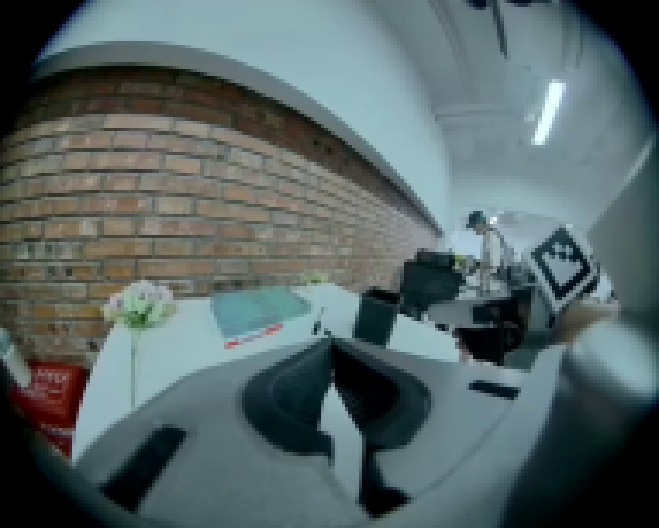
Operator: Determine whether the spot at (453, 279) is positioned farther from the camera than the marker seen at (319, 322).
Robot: yes
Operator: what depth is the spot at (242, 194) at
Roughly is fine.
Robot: Around 431 millimeters.
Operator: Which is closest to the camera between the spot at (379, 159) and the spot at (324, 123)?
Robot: The spot at (324, 123) is closest.
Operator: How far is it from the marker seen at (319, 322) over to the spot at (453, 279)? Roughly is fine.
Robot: The distance is about 1215 millimeters.
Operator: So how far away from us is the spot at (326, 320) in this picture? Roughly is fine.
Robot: Depth: 431 millimeters.
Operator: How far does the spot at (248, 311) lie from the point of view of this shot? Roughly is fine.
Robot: Roughly 341 millimeters from the viewpoint.
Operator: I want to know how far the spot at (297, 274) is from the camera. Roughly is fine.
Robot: It's 647 millimeters away.
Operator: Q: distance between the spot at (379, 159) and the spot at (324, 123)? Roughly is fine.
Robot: 353 millimeters or so.
